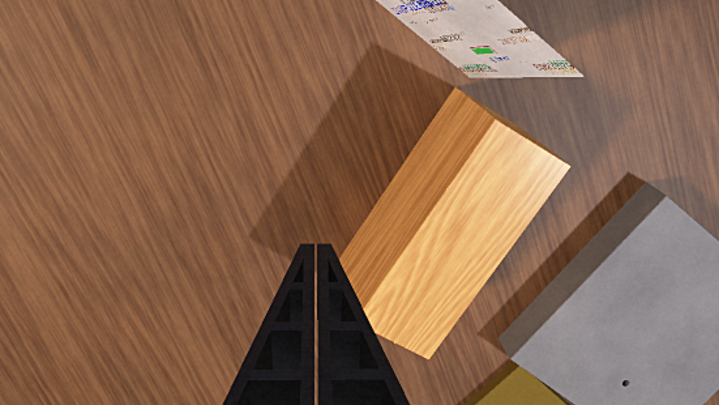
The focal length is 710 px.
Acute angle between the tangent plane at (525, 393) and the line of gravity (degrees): 90 degrees
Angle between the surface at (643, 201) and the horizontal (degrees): 90 degrees
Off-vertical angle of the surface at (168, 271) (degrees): 90 degrees
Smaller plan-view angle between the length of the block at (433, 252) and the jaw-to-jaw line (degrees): 58 degrees
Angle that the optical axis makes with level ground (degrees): 66 degrees
